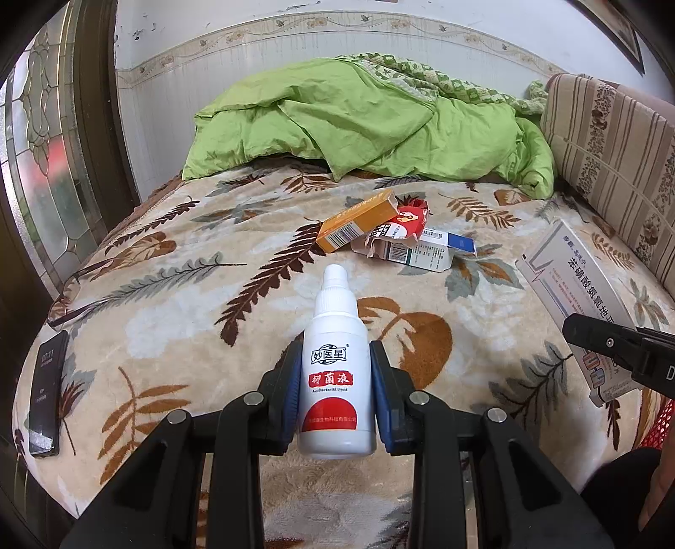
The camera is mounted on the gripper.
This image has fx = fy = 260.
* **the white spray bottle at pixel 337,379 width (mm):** 27
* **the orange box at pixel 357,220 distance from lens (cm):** 27.3
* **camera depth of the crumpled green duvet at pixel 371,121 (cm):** 50.7
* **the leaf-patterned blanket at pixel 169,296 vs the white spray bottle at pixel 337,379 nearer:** white spray bottle
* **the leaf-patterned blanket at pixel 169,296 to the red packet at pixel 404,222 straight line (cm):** 27.4
